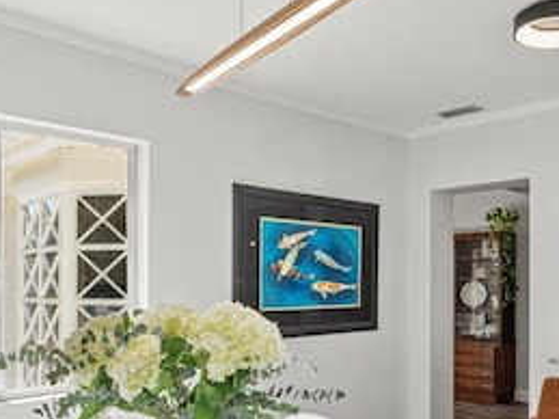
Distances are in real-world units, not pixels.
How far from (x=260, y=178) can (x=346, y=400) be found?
1.63 metres

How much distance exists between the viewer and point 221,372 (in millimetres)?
1593

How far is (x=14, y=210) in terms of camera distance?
3.37 metres

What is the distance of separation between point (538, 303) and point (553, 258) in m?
0.31

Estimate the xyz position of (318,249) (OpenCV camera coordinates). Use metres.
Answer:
(0.28, 0.27, 4.22)

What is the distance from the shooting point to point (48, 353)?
1783 millimetres

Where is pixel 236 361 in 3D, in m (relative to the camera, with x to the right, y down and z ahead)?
(-0.10, 0.39, 1.62)

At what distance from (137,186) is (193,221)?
332 millimetres

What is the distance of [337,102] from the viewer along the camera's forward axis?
4197mm

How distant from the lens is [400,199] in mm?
4761

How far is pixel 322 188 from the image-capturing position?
14.2 ft

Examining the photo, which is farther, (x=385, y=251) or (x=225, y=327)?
(x=385, y=251)

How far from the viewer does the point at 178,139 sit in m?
3.73

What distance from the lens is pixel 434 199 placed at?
4.63m

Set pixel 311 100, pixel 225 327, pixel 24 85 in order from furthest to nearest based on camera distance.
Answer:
1. pixel 311 100
2. pixel 24 85
3. pixel 225 327

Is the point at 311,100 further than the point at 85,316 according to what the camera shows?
Yes

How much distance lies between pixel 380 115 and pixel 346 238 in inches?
35.1

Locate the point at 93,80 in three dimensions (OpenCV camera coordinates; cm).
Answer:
(-85, -61, 349)

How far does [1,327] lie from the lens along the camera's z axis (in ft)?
10.6

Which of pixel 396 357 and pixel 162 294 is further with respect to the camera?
pixel 396 357

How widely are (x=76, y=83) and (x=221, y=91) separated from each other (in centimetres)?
79

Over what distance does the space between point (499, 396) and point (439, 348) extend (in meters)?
2.46

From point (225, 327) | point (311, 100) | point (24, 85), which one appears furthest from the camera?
point (311, 100)
